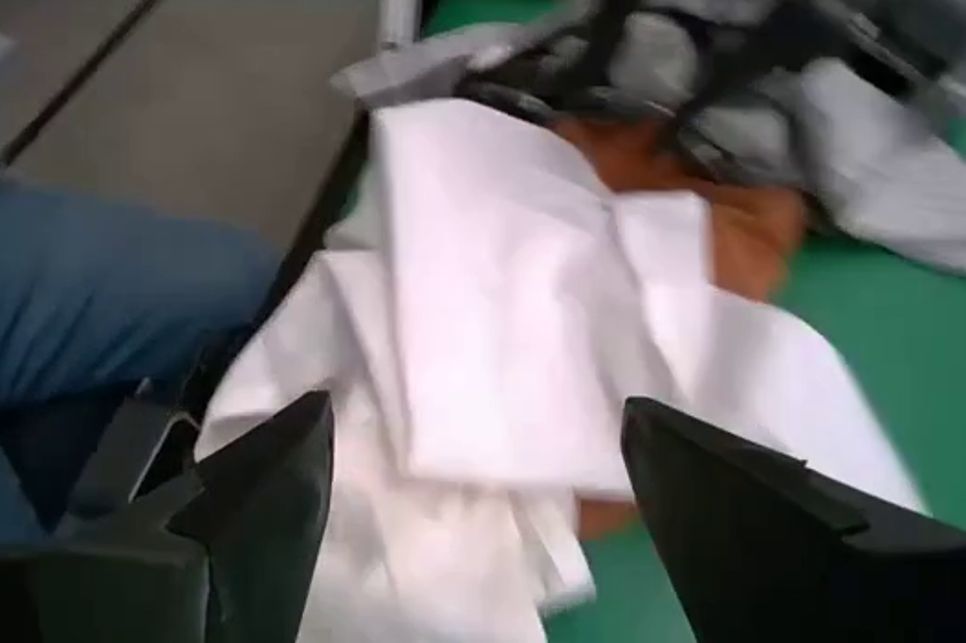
The approach-axis offset between the TCP and the cloth seen at (506, 303) is 120 mm.
Measured left/right from the fingertips, the cloth seen at (506, 303) sits 23 mm to the right.
